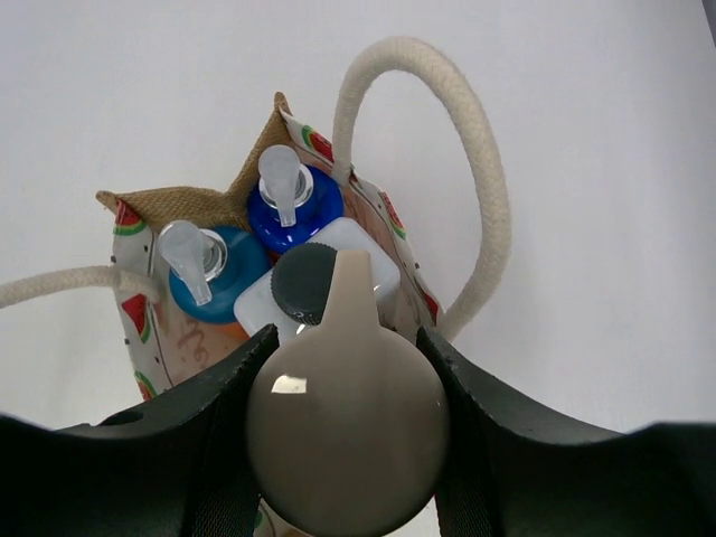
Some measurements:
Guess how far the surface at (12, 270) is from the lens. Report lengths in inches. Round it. 15 inches.
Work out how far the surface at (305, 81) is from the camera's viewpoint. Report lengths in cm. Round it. 44 centimetres.
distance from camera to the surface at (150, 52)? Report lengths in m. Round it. 0.46 metres.
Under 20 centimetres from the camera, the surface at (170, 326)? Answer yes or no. No.
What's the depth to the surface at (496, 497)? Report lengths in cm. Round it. 6 centimetres.
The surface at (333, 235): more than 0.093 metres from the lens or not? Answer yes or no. Yes.
